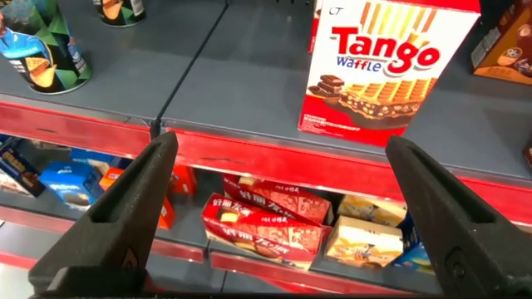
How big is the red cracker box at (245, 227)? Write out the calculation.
Real size ≈ 24.5 cm
Edges: (203, 213), (317, 251)
Size in pixels = √((317 - 203)² + (251 - 213)²) = 120 px
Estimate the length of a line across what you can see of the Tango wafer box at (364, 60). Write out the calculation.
Real size ≈ 9.9 cm
Edges: (313, 50), (439, 75)
Size in pixels = √((439 - 313)² + (75 - 50)²) = 128 px
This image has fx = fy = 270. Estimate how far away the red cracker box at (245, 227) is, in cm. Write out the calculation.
Distance = focal length × real size / size in pixels = 270 × 24.5 / 120 = 55.1 cm
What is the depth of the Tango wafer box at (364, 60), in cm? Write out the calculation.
Distance = focal length × real size / size in pixels = 270 × 9.9 / 128 = 20.9 cm
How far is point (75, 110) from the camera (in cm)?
30.2
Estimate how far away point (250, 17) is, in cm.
44.9
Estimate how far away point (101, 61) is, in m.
0.356
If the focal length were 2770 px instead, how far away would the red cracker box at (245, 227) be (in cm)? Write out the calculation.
Distance = focal length × real size / size in pixels = 2770 × 24.5 / 120 = 565.5 cm
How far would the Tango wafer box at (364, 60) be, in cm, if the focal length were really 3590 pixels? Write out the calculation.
Distance = focal length × real size / size in pixels = 3590 × 9.9 / 128 = 277.7 cm
